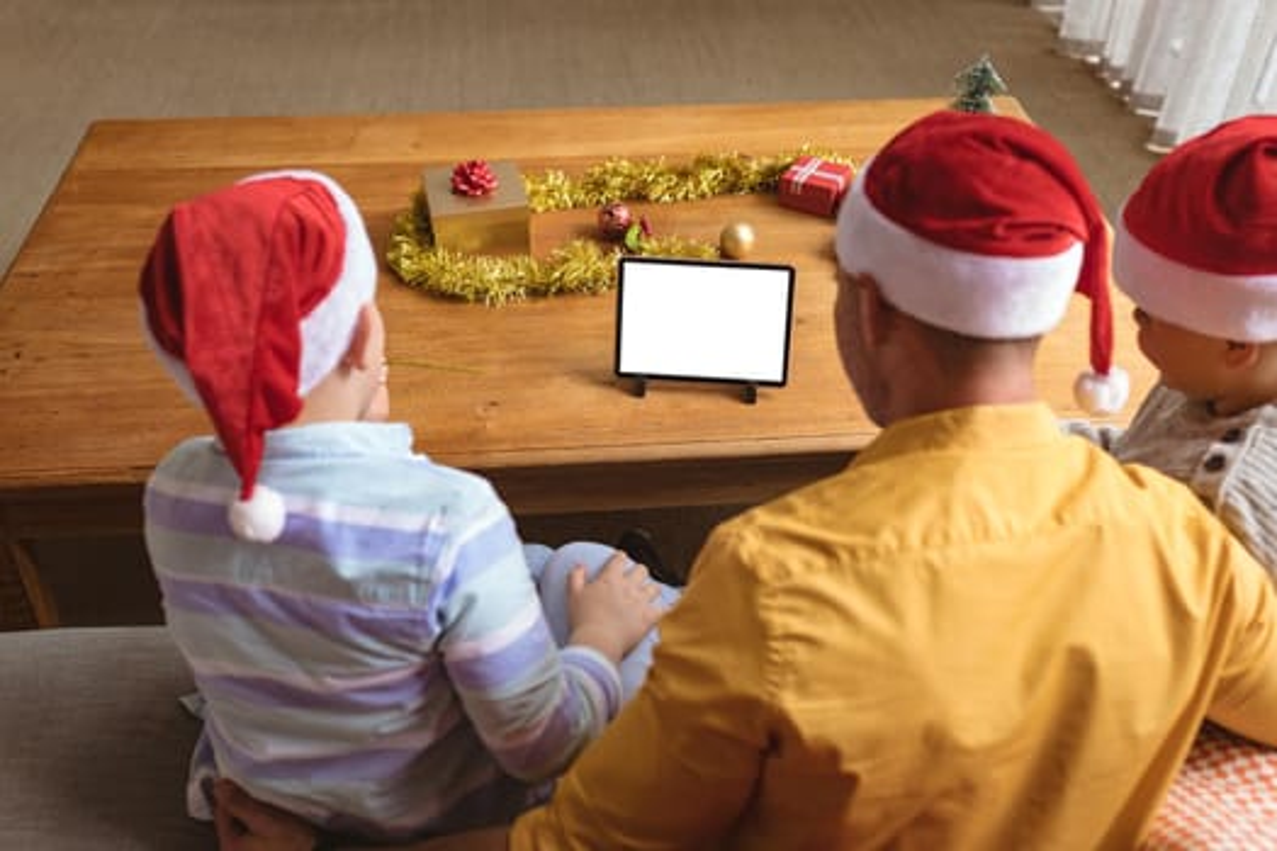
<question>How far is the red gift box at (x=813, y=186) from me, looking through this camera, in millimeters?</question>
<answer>2921 mm.</answer>
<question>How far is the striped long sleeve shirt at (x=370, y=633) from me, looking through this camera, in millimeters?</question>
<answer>1852 mm.</answer>
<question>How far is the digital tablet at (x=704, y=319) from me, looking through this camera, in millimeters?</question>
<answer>2548 mm.</answer>
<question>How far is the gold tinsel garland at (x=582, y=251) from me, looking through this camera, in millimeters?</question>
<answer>2769 mm.</answer>
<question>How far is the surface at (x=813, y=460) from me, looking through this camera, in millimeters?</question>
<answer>2508 mm.</answer>
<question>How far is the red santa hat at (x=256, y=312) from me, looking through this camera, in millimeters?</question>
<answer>1738 mm.</answer>
